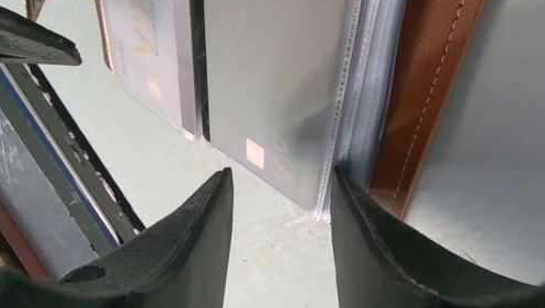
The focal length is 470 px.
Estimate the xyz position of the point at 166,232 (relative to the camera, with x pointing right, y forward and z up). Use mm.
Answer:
(-21, 95, -15)

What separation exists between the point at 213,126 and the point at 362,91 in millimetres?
71

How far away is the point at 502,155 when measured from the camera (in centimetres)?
11.3

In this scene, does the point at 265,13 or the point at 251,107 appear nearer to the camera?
the point at 265,13

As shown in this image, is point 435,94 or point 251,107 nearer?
point 435,94

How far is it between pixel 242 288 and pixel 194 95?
0.423 feet

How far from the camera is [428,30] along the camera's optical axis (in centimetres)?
10.6

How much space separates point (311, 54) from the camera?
12.3 cm

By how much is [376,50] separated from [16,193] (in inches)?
22.54

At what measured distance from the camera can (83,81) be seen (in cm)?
27.4

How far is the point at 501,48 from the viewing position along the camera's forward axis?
0.100 meters

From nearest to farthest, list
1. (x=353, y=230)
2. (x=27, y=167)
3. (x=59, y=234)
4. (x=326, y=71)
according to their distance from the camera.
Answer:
(x=353, y=230)
(x=326, y=71)
(x=27, y=167)
(x=59, y=234)

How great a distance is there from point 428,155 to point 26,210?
0.568m

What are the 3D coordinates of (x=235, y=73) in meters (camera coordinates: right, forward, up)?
(-0.012, 0.150, 0.026)

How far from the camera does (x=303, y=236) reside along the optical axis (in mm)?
193

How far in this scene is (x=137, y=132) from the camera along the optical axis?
256mm

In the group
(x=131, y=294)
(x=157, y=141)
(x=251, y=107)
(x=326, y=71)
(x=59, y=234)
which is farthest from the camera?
(x=59, y=234)

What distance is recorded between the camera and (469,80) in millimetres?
109

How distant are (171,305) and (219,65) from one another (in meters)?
0.099

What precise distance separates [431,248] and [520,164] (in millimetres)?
42

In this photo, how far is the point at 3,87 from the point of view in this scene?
38.1 centimetres

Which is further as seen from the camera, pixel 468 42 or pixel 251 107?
pixel 251 107

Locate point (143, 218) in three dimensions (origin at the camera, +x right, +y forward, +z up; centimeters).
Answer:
(-8.5, 31.7, -4.2)
